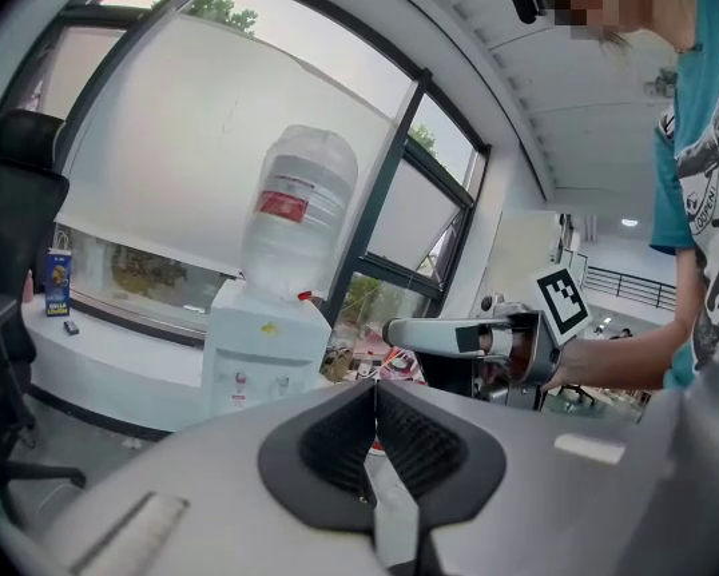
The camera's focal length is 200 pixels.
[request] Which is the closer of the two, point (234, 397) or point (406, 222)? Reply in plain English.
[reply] Point (234, 397) is nearer the lens.
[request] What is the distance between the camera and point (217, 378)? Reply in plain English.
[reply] About 41.1 centimetres.
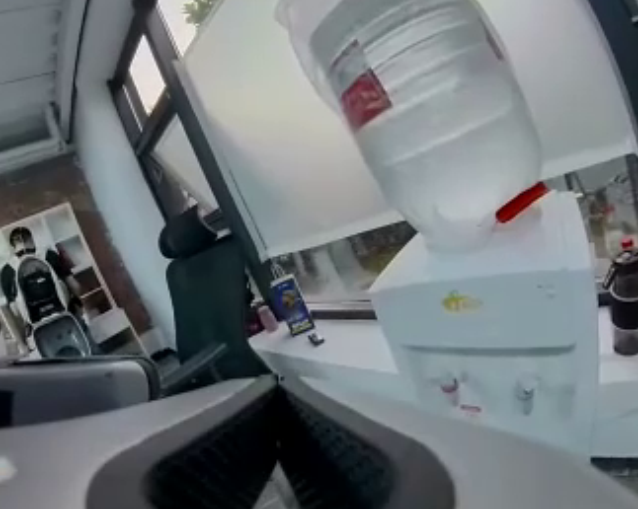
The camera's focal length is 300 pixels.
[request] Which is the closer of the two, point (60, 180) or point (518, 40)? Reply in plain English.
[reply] Point (518, 40) is nearer the lens.
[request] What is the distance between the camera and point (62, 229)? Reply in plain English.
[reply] About 210.1 centimetres.
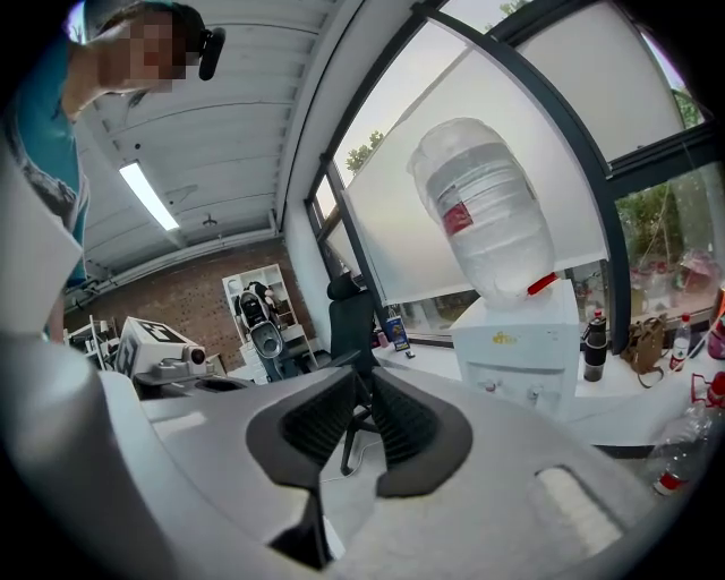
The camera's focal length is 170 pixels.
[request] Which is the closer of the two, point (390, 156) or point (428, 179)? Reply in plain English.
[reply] Point (428, 179) is nearer the lens.
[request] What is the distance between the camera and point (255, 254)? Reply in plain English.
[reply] About 272.8 centimetres.
